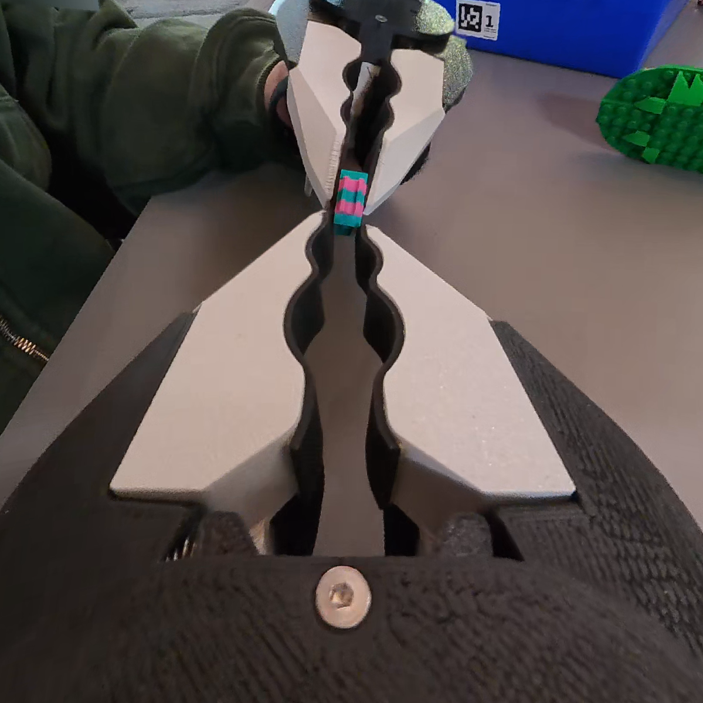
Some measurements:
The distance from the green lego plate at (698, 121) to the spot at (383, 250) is 24.8 centimetres.
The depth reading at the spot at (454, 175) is 29.6 centimetres.
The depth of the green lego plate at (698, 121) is 24.4 centimetres.
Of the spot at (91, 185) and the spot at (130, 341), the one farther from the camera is the spot at (91, 185).
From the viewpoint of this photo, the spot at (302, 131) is 15.7 centimetres away.
